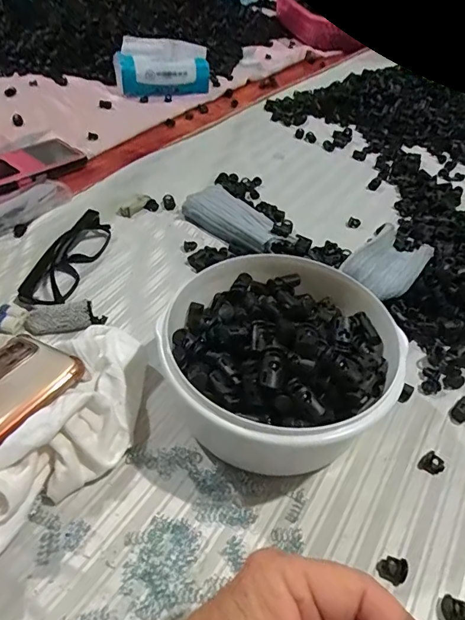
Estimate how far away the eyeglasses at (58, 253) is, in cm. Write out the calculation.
Edge pixels: (99, 213), (28, 307)
Physical size: about 11.6 cm
Apparent size = sqrt((99 - 28)^2 + (307 - 213)^2) = 118 px
Focal length: about 440 px
Distance from the camera = focal length * physical size / apparent size = 440 * 11.6 / 118 = 43.3 cm
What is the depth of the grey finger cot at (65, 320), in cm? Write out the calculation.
Edge pixels: (24, 328), (106, 317)
Physical size: about 7.2 cm
Apparent size = sqrt((106 - 24)^2 + (328 - 317)^2) = 83 px
Distance from the camera = focal length * physical size / apparent size = 440 * 7.2 / 83 = 38.2 cm
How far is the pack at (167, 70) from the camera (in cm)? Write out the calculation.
Edge pixels: (113, 67), (209, 67)
Physical size: about 17.0 cm
Apparent size = 209 - 113 = 96 px
Distance from the camera = focal length * physical size / apparent size = 440 * 17.0 / 96 = 77.9 cm
